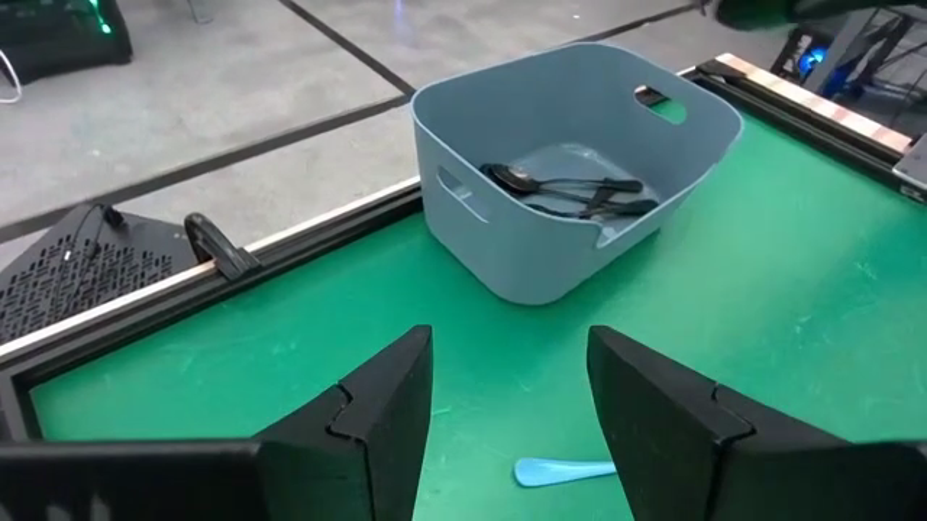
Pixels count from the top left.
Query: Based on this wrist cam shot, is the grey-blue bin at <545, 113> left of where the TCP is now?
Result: no
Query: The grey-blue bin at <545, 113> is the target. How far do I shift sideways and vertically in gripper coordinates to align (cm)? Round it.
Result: Move the gripper 7 cm right and 4 cm up.
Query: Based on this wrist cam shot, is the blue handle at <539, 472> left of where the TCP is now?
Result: no
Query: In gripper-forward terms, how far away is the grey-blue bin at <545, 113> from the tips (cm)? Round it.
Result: That'd be 42 cm.
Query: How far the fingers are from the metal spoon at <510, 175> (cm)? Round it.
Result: My estimate: 37 cm.
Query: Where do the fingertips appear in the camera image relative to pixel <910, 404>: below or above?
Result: The fingertips appear above pixel <910, 404> in the camera image.
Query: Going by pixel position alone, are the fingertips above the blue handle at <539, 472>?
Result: Yes.
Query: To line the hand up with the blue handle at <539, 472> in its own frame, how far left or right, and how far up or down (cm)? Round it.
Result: To line the gripper up with the blue handle at <539, 472> in its own frame, it should move 3 cm right and 17 cm down.
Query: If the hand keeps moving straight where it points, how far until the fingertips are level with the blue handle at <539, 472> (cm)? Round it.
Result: About 14 cm, forward only.
